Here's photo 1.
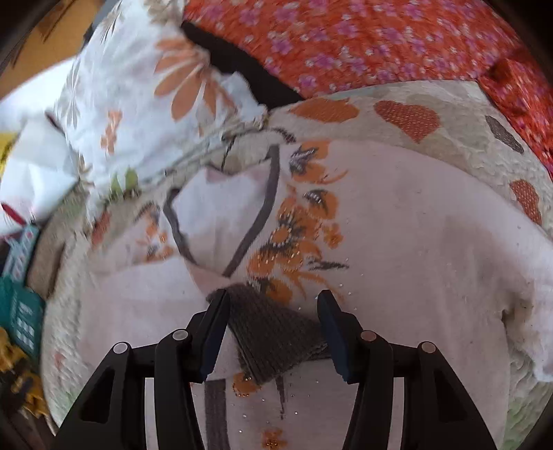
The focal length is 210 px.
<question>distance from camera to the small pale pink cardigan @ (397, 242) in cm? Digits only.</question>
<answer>13.2</answer>
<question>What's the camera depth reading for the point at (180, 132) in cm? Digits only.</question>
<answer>26.4</answer>
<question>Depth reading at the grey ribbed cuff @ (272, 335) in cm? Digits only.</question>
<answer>12.2</answer>
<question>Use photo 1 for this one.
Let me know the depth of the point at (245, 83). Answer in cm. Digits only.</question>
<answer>27.0</answer>
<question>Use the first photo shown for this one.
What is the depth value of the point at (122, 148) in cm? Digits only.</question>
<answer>26.1</answer>
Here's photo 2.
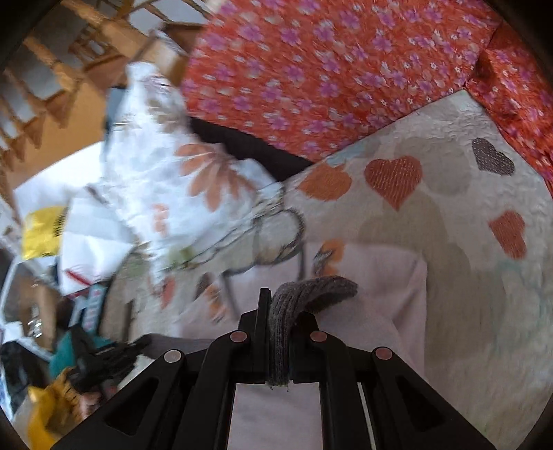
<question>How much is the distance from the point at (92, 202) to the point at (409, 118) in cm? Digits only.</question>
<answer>99.9</answer>
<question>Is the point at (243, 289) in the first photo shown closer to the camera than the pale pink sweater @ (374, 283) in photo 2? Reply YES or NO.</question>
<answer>YES</answer>
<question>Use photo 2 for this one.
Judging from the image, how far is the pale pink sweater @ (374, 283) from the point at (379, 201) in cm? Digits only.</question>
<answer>11.4</answer>
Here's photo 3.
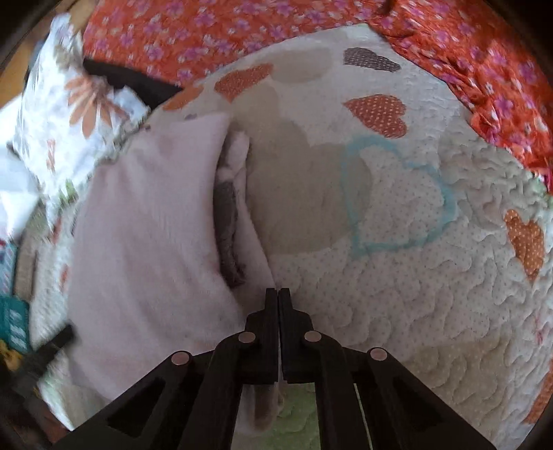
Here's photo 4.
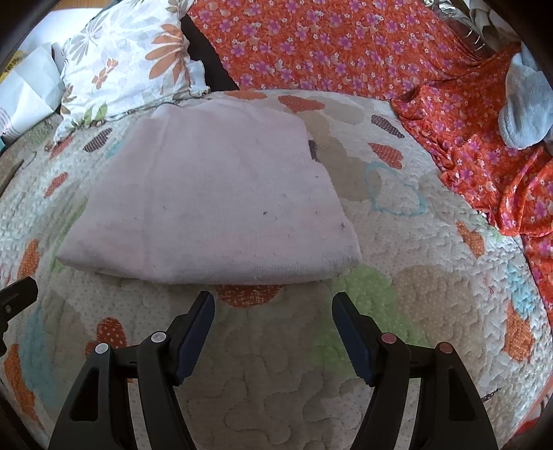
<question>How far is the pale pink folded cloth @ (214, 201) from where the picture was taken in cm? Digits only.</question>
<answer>13.2</answer>
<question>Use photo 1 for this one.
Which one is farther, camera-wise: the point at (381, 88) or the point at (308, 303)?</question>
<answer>point at (381, 88)</answer>
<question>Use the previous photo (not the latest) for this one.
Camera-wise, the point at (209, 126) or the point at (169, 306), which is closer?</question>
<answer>point at (169, 306)</answer>
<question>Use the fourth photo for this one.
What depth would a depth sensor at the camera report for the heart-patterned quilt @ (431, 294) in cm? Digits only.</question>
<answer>14.0</answer>
